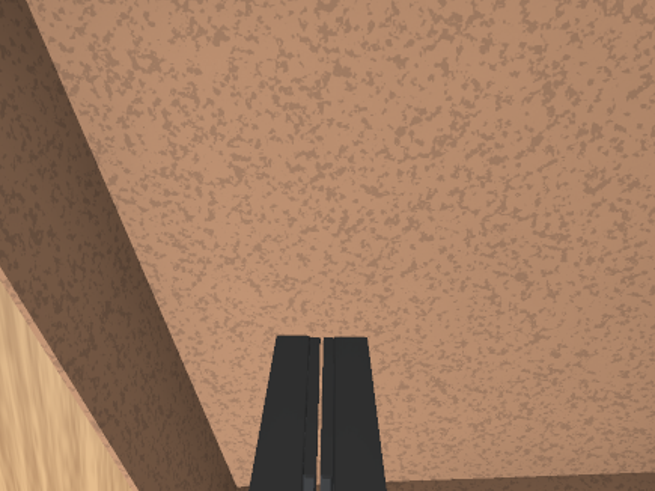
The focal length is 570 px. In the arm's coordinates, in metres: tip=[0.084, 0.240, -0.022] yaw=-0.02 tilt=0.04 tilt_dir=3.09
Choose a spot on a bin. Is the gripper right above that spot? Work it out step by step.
Bin: pixel (359, 208)
Spot straight below the gripper: (333, 208)
Gap right in the image ≈ 0.009 m
Gap up in the image ≈ 0.000 m
Image right, in the arm's axes = (cos(yaw), sin(yaw)) = (cos(-0.02), sin(-0.02)) = (1.000, -0.020)
Image up, in the arm's axes = (-sin(yaw), cos(yaw)) = (0.020, 1.000)
Move = gap right × image right + gap up × image up = 0.009 × (1.000, -0.020) + 0.000 × (0.020, 1.000) = (0.009, 0.000) m
Target = tip + move = (0.084, 0.240) + (0.009, 0.000) = (0.093, 0.240) m
Length of the move = √(0.009² + 0.000²) = 0.009 m
Lined up (within 0.02 m)? 0.009 < 0.02, so yes
